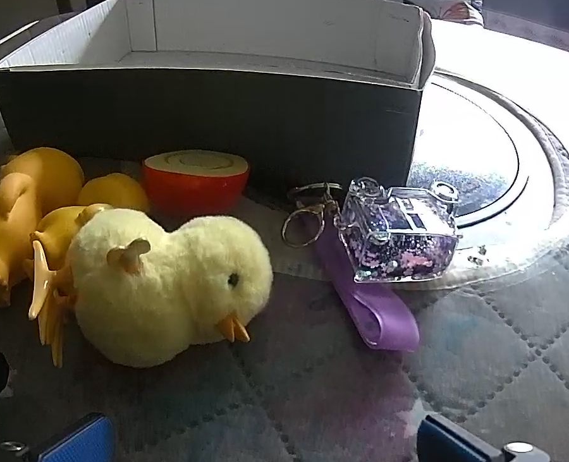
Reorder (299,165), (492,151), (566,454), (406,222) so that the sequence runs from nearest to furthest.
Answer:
(566,454)
(406,222)
(299,165)
(492,151)

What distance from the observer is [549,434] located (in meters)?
0.152

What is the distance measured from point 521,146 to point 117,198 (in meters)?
0.283

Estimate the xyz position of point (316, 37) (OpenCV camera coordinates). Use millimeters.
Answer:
(29, -171, 389)

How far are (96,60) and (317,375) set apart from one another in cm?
34.2

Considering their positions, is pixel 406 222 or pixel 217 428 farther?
pixel 406 222

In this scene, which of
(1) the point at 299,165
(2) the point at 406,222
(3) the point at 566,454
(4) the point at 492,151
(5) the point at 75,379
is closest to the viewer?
(3) the point at 566,454

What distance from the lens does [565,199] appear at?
0.270 metres

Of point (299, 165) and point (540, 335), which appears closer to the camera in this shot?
point (540, 335)

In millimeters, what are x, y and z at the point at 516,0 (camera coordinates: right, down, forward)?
(887, -926, 1510)

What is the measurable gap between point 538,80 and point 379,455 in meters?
0.435

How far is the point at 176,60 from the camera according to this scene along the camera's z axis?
41.4cm

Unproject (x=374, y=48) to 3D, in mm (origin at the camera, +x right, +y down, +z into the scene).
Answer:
(77, -159, 381)

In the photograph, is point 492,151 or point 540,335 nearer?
point 540,335

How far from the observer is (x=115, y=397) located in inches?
6.55

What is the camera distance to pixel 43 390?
167 mm

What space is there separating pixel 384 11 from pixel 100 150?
0.818 ft

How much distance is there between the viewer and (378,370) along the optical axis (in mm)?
177

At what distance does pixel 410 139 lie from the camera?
234 mm

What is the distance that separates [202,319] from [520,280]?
156 millimetres

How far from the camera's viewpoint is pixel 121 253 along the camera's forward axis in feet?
0.471

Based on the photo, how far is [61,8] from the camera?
7.047ft

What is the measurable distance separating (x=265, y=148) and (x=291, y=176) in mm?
22
